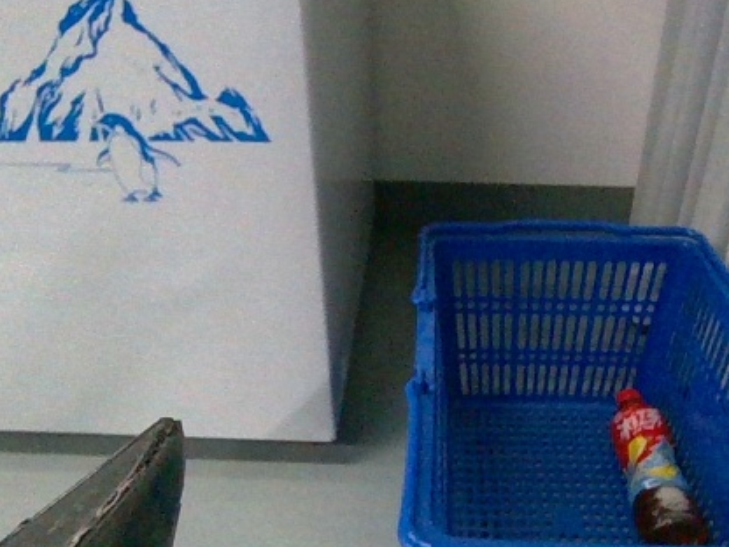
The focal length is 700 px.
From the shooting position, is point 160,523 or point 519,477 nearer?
point 160,523

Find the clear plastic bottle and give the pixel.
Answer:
[654, 465]

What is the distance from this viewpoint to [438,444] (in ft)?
2.03

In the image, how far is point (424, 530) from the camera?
48.4cm

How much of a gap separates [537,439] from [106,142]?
57.6cm

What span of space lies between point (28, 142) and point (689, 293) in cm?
68.5

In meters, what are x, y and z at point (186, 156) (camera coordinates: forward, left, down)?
(0.633, 0.157, -0.103)

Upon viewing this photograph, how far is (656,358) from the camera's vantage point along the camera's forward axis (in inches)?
32.56

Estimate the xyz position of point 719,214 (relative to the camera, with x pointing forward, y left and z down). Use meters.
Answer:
(0.753, -0.395, -0.066)

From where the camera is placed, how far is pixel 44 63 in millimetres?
596

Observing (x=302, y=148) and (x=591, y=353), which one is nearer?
(x=302, y=148)

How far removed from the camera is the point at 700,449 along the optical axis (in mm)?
712

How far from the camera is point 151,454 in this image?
0.09 metres

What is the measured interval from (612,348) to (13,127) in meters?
0.69

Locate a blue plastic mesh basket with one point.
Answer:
(547, 234)

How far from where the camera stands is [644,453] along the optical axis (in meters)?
0.73

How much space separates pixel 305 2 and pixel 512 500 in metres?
0.55

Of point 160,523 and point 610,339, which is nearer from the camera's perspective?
point 160,523

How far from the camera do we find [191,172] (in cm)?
64.5
